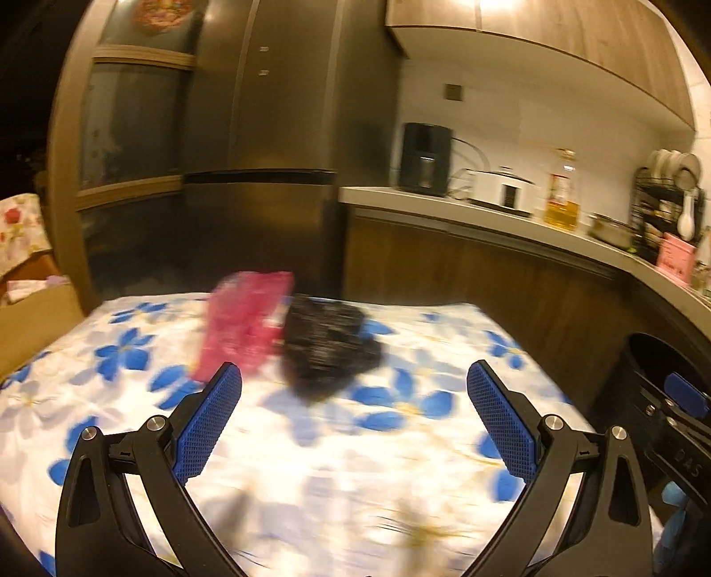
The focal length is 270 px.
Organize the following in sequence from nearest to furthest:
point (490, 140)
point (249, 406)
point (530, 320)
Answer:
point (249, 406) → point (530, 320) → point (490, 140)

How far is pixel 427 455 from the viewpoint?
18.5cm

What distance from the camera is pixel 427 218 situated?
0.769 m

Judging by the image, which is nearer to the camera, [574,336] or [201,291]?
[574,336]

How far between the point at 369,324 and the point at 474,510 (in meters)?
0.287

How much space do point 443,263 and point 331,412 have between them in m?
0.670

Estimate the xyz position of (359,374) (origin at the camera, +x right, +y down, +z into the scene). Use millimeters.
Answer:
(6, 87, 276)

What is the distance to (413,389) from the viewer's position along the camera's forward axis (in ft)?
0.857

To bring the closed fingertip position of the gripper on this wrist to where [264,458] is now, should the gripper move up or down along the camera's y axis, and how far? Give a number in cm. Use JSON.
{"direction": "down", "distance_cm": 9.1}

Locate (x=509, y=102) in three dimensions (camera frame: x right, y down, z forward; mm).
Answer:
(741, -900, 921)

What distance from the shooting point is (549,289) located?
68.3 centimetres

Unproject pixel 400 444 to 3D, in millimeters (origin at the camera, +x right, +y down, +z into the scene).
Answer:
(38, 125, 195)

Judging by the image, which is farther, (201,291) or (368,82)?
(201,291)

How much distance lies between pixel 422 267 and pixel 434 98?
91.6 cm

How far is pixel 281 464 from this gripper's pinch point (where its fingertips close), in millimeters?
114

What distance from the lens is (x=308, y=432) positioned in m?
0.200

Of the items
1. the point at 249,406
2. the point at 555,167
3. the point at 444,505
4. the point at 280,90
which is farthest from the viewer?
the point at 555,167

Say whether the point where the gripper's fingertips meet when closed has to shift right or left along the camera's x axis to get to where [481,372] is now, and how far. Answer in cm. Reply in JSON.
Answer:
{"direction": "right", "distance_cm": 5.1}

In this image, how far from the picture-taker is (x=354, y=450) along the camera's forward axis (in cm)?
18.8

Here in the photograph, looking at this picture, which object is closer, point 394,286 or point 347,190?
point 347,190

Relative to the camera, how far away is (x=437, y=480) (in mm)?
163

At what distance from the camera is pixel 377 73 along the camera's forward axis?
32.26 inches

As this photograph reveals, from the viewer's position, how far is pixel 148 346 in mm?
258

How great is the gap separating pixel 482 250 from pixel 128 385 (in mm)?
840

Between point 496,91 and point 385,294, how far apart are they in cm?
112.7

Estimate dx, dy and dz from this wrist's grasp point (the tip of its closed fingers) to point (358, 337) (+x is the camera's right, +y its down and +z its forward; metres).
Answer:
(0.005, 0.010, 0.131)

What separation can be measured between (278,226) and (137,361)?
653mm
